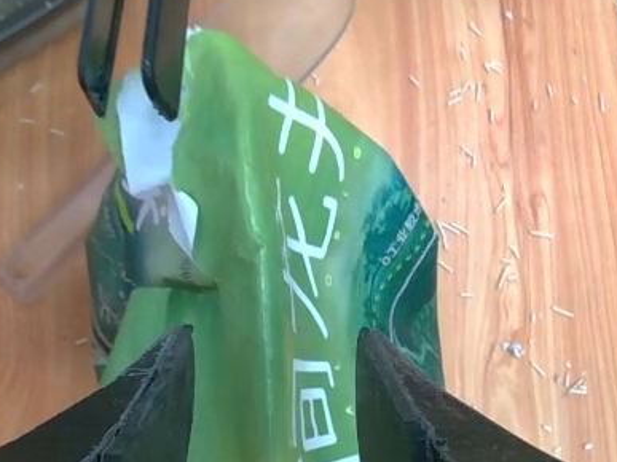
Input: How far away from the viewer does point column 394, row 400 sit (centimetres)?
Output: 10.6 centimetres.
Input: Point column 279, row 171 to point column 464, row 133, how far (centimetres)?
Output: 22.0 centimetres.
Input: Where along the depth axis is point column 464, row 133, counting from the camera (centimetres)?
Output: 38.5 centimetres.
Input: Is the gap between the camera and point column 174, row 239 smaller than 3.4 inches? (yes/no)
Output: No.
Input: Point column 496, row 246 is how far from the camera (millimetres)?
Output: 375 millimetres.
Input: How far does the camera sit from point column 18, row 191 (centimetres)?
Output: 36.4 centimetres.
